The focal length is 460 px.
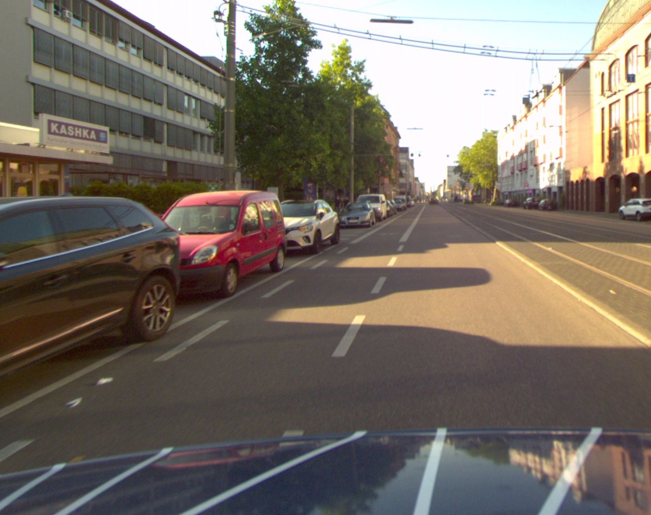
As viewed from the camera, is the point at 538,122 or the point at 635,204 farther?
the point at 538,122

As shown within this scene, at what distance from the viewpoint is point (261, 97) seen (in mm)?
26943

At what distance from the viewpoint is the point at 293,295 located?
28.5ft

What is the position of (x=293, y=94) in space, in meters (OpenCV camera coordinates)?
(-1.67, -9.82, 27.93)

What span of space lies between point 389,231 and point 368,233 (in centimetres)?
141

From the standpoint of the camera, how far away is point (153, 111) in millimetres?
41995

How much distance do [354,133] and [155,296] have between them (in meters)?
40.4

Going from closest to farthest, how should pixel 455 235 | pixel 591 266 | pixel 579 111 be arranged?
pixel 591 266, pixel 455 235, pixel 579 111

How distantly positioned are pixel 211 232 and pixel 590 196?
43.9 m

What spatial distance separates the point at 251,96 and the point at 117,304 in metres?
24.0

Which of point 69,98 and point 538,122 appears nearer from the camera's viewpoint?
point 69,98

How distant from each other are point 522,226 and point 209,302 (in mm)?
17018

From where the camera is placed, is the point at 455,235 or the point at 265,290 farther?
the point at 455,235

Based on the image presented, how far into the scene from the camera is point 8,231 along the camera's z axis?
4572 mm

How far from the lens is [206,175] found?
51051 mm

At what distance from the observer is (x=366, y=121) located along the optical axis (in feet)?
148

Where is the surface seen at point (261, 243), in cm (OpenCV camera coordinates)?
(-109, -32, 958)

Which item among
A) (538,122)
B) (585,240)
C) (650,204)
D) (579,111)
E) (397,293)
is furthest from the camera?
(538,122)

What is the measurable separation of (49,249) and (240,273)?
398cm

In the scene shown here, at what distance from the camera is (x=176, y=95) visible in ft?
147

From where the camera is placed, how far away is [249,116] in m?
26.8

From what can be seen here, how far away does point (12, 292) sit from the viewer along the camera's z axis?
171 inches

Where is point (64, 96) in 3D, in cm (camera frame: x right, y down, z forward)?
(-1564, -1033, 3286)
